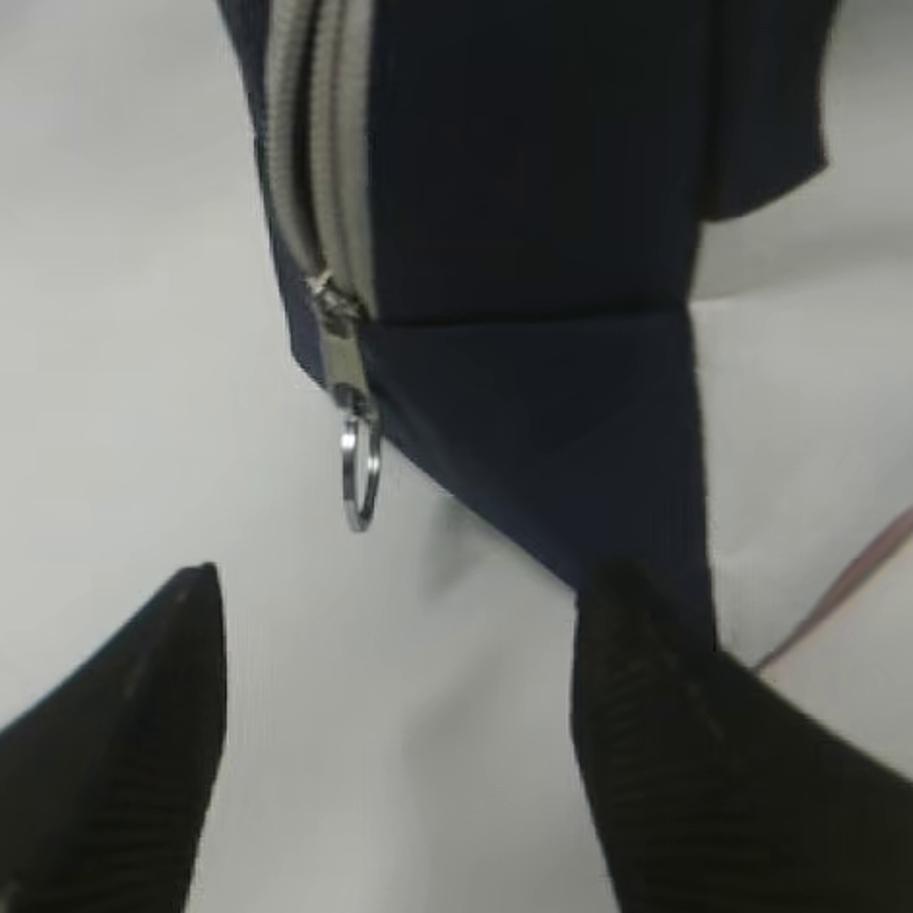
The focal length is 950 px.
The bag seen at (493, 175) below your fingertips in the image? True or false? False.
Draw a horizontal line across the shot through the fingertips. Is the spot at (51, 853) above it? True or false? False.
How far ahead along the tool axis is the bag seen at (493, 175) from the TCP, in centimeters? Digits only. 3.1
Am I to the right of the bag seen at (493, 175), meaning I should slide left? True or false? False.
